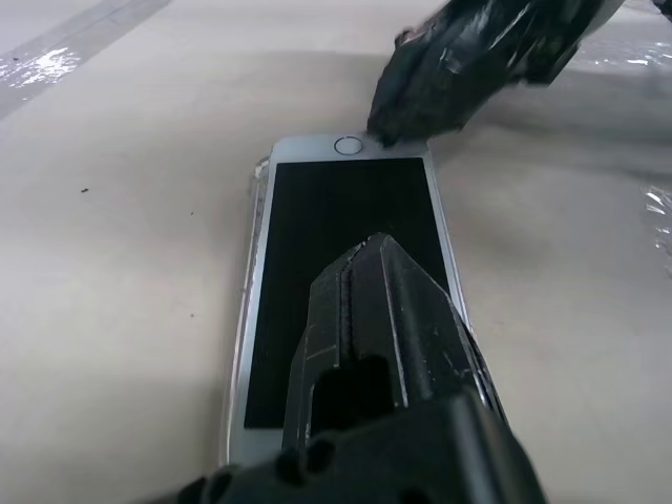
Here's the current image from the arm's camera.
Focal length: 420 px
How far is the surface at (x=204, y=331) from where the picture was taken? 11.6 centimetres
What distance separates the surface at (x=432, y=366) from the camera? 5.8 centimetres
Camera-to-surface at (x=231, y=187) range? 15.7 centimetres
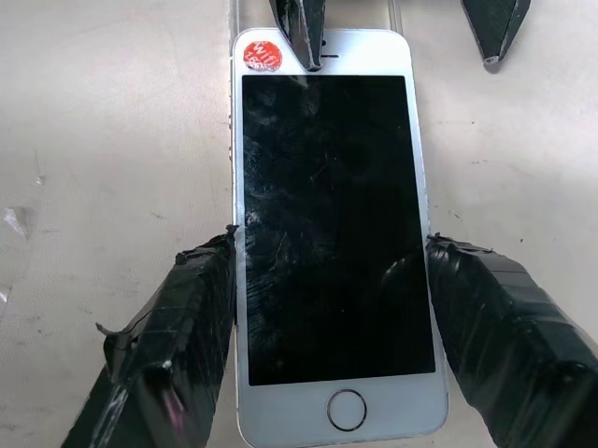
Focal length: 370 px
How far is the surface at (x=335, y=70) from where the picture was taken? 10.8 centimetres
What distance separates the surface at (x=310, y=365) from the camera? 9.0 centimetres
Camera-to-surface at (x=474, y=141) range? 12.1 centimetres
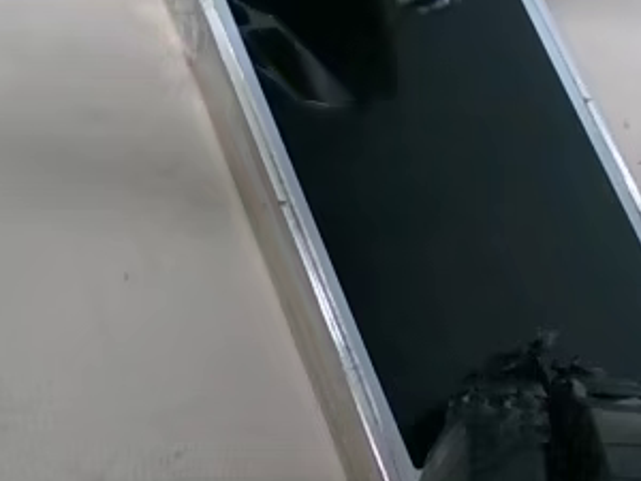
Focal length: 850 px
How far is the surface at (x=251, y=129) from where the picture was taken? 11.5 centimetres
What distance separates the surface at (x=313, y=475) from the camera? 10.0 centimetres
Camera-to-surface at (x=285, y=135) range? 11.9 centimetres
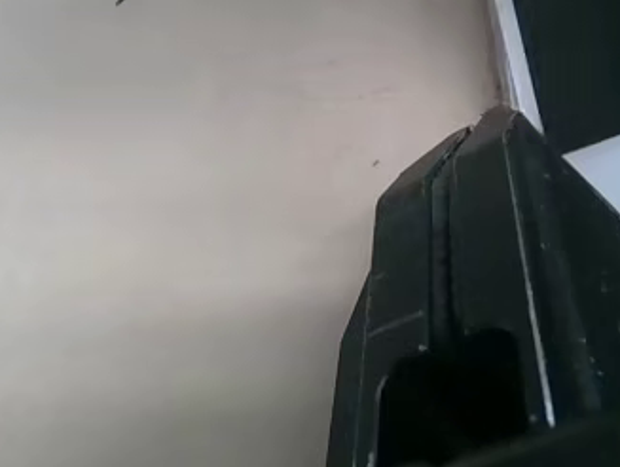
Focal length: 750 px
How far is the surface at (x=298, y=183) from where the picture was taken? 12.2 centimetres
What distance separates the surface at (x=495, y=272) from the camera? 6.2 centimetres
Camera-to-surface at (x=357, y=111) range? 12.4 centimetres
